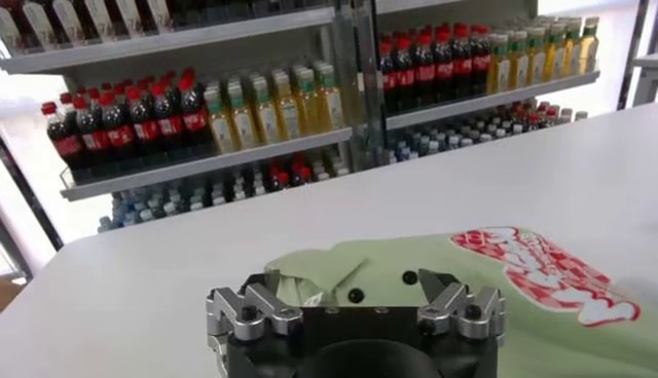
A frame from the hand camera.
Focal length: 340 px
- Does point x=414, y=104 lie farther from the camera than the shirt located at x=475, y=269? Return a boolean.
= true
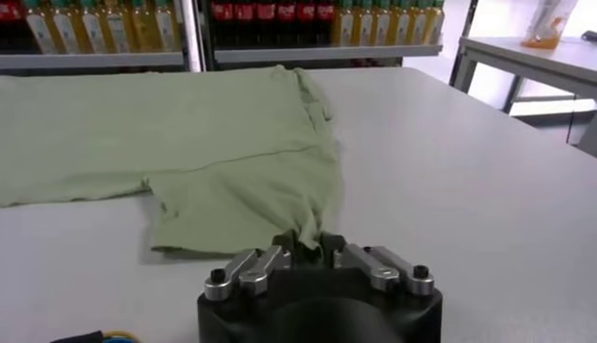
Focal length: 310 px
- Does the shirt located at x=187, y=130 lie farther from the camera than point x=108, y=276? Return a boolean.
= true
